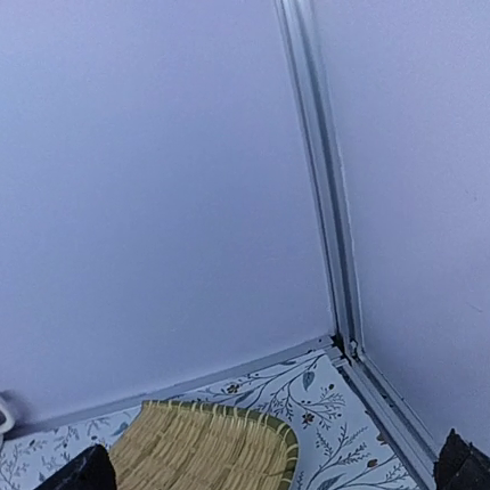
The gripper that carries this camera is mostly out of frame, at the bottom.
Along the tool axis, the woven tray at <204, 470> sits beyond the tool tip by 17.2 cm.
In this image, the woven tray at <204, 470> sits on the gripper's left.
